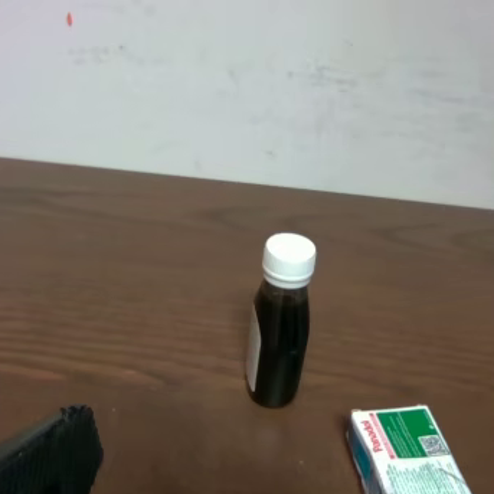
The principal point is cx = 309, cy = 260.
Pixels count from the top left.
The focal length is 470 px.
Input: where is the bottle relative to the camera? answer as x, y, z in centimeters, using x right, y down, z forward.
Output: -1.7, 4.0, 27.6
